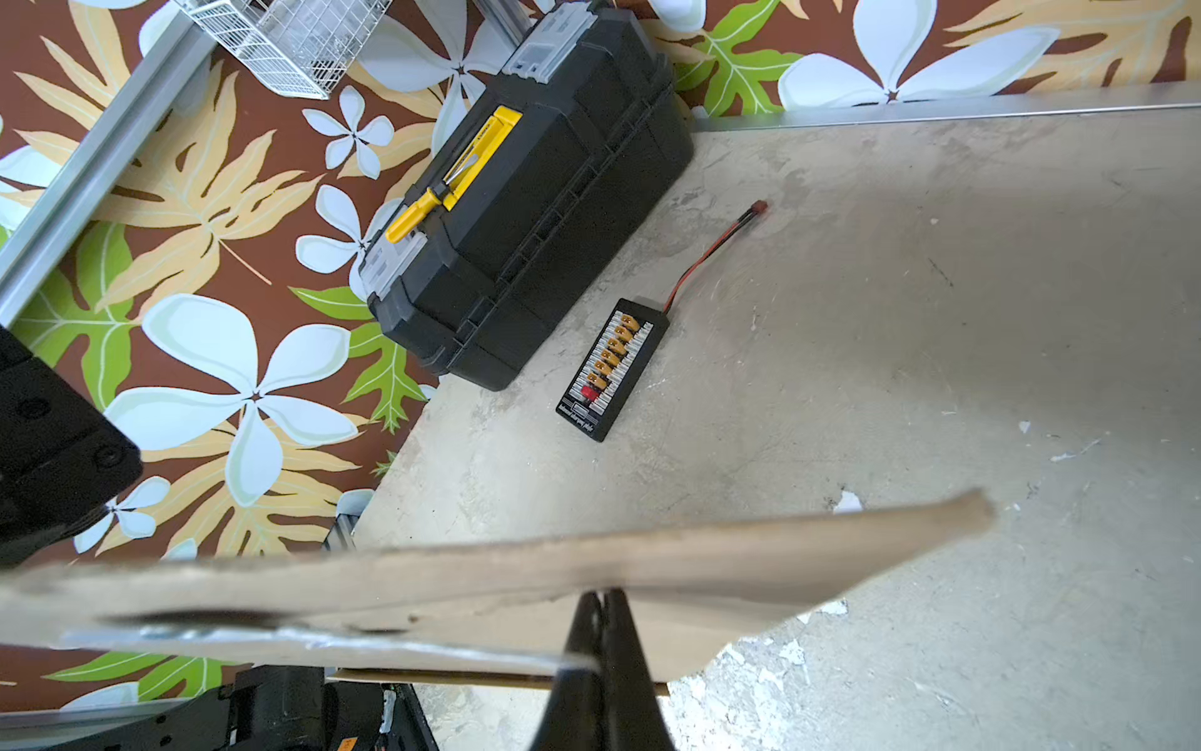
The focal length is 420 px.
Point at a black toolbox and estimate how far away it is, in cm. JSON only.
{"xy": [569, 186], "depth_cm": 45.1}
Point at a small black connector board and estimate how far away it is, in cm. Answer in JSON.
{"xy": [635, 326], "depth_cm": 45.4}
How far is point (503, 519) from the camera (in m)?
0.478
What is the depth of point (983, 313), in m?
0.296
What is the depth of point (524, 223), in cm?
45.3
